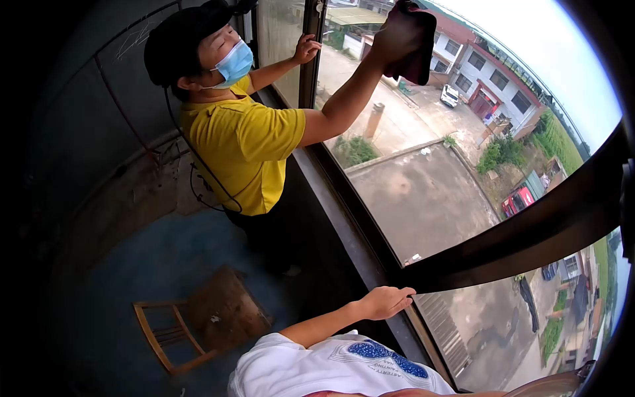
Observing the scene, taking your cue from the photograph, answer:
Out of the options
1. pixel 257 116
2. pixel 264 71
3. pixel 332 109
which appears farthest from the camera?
pixel 264 71

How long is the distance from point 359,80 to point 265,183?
16.19 inches

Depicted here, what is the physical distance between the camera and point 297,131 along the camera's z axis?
0.406 meters

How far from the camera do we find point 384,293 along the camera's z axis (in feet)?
1.385

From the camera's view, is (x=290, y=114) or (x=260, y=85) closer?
(x=290, y=114)

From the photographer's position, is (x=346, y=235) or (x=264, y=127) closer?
(x=264, y=127)

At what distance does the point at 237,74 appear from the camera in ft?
1.055

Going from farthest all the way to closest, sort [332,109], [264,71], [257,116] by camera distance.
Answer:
[264,71] → [332,109] → [257,116]

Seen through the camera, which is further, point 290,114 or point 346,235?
point 346,235

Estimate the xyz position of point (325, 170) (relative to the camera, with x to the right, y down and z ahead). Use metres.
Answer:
(-0.002, -0.183, 0.916)

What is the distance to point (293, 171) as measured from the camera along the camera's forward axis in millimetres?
1100

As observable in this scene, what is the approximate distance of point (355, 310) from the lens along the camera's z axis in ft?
1.326

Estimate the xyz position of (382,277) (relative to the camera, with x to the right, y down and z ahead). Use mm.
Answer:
(226, 266, 761)

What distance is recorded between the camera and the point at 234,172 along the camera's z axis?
47.0 cm

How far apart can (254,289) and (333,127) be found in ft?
4.413

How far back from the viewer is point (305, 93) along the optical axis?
2.539 feet

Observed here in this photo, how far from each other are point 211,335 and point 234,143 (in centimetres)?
96.8

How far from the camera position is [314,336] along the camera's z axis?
1.224ft

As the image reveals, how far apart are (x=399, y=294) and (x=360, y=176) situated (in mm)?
5963

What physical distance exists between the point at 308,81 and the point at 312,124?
1.518 feet

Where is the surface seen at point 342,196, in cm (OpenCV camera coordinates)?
(6.9, -6.3, 87.8)

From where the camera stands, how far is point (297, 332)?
37.9 cm

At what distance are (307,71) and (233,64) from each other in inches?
18.70
